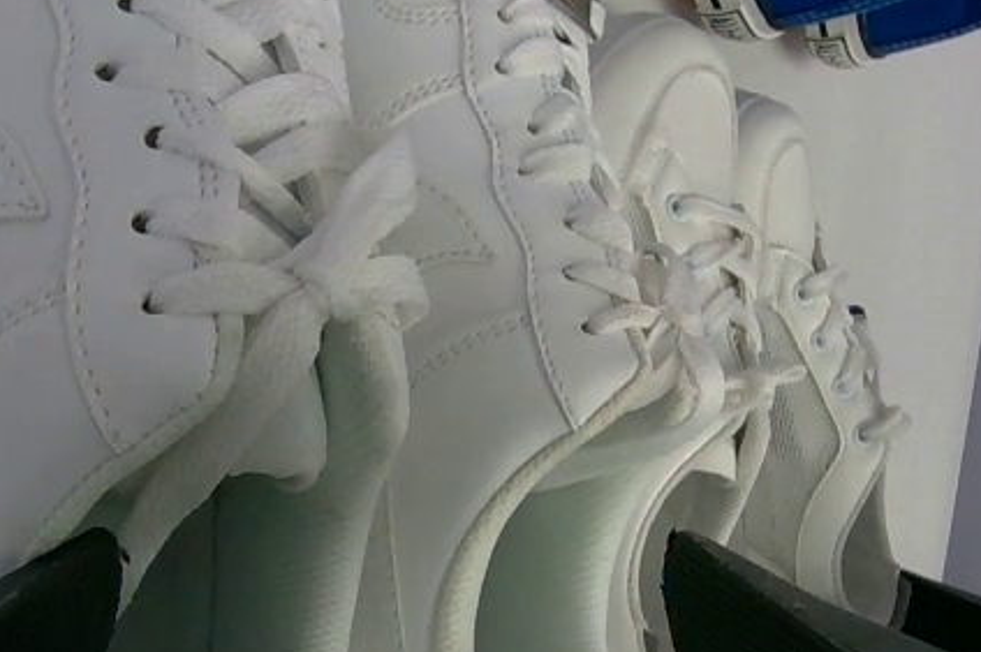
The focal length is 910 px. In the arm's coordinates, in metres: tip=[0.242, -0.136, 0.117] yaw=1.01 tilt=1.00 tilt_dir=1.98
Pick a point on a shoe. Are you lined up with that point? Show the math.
Shoe: at (98, 202)
Spot straight below the gripper: (343, 548)
Error right in the picture ≈ -0.041 m
Error up in the picture ≈ 0.054 m
Picture right, in the arm's axes = (cos(yaw), sin(yaw)) = (cos(1.01), sin(1.01)) = (0.532, 0.847)
Picture up, in the arm's axes = (-sin(yaw), cos(yaw)) = (-0.847, 0.532)
Move = error right × picture right + error up × picture up = -0.041 × (0.532, 0.847) + 0.054 × (-0.847, 0.532) = (-0.068, -0.006) m
Target = tip + move = (0.242, -0.136) + (-0.068, -0.006) = (0.174, -0.142) m
Length of the move = √((-0.068)² + (-0.006)²) = 0.068 m
Lined up (within 0.02 m)? 0.068 ≥ 0.02, so no
